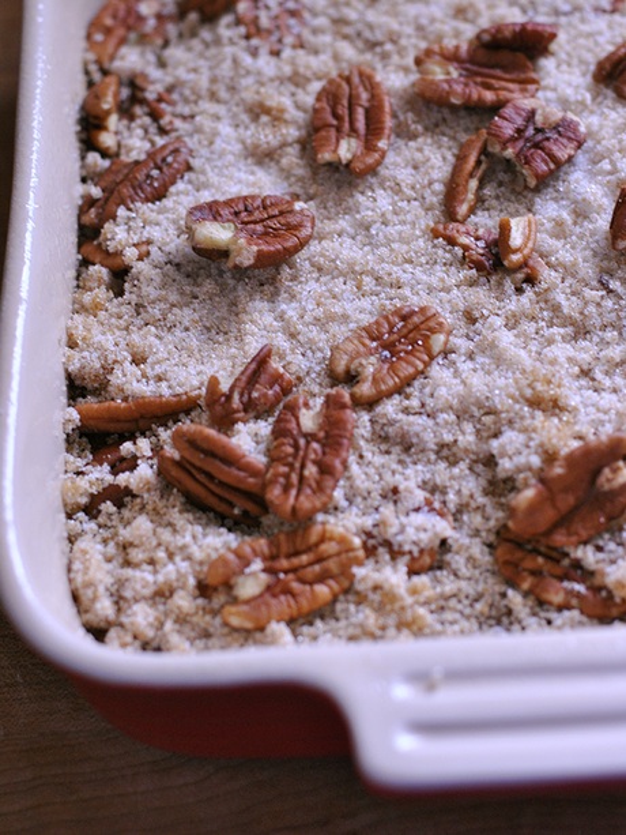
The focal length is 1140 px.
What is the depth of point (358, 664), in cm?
19.0
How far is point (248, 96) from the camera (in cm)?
28.8
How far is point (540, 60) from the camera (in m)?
0.29
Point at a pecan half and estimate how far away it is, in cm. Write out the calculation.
Location: (286, 574)
Endpoints: (210, 586), (362, 548)
Apparent size = √((362 - 210)² + (586 - 548)²) = 157 px
Real size ≈ 3.0 cm
Distance from the camera = focal length × real size / apparent size = 1140 × 3.0 / 157 = 21.8 cm
